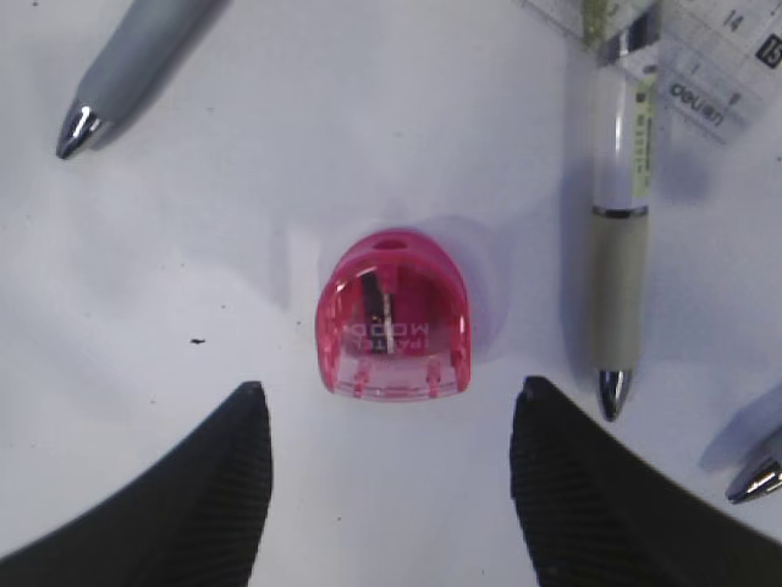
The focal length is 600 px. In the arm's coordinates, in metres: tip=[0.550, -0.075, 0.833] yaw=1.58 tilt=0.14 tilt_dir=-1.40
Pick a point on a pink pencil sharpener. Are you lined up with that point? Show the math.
Pink pencil sharpener: pixel (392, 321)
Spot straight below the gripper: (397, 340)
Error right in the picture ≈ -0.001 m
Error up in the picture ≈ 0.005 m
Picture right, in the arm's axes = (cos(yaw), sin(yaw)) = (cos(1.58), sin(1.58)) = (-0.009, 1.000)
Picture up, in the arm's axes = (-sin(yaw), cos(yaw)) = (-1.000, -0.009)
Move = error right × picture right + error up × picture up = -0.001 × (-0.009, 1.000) + 0.005 × (-1.000, -0.009) = (-0.005, -0.001) m
Goal = tip + move = (0.550, -0.075) + (-0.005, -0.001) = (0.545, -0.076) m
Length of the move = √((-0.005)² + (-0.001)²) = 0.005 m
Lined up (within 0.02 m)? 0.005 < 0.02, so yes
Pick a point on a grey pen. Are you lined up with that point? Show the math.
Grey pen: pixel (155, 27)
Spot straight below the gripper: (397, 340)
Error right in the picture ≈ -0.054 m
Error up in the picture ≈ 0.067 m
Picture right, in the arm's axes = (cos(yaw), sin(yaw)) = (cos(1.58), sin(1.58)) = (-0.009, 1.000)
Picture up, in the arm's axes = (-sin(yaw), cos(yaw)) = (-1.000, -0.009)
Move = error right × picture right + error up × picture up = -0.054 × (-0.009, 1.000) + 0.067 × (-1.000, -0.009) = (-0.067, -0.055) m
Goal = tip + move = (0.550, -0.075) + (-0.067, -0.055) = (0.483, -0.130) m
Length of the move = √((-0.067)² + (-0.055)²) = 0.087 m
Lined up (within 0.02 m)? 0.087 ≥ 0.02, so no
